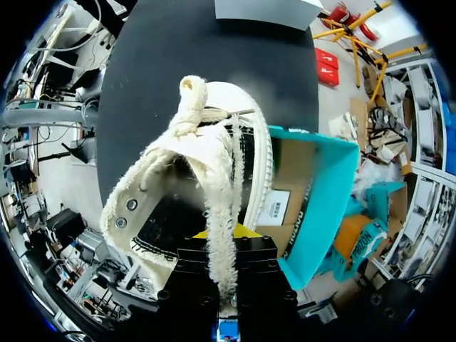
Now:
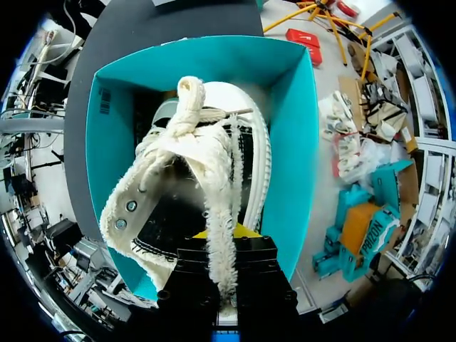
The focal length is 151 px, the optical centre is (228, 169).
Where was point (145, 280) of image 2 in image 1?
hidden
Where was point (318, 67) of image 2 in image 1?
[334, 87]
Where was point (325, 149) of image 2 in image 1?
hidden
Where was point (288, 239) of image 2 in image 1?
[320, 245]
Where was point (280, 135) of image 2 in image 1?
[324, 185]
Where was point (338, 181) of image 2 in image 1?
hidden
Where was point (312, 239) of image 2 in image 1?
hidden
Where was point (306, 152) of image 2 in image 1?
[340, 204]
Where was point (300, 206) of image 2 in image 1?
[331, 229]
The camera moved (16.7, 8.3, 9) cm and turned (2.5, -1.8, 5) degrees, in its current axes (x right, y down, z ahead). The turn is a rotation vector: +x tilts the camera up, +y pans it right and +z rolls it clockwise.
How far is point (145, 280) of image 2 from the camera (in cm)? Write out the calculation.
In image 1: hidden, so can't triangulate
Depth ~ 21.8 cm
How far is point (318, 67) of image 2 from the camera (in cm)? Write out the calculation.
In image 1: (334, 87)
Lens distortion: too large to triangulate
Depth ~ 92.0 cm
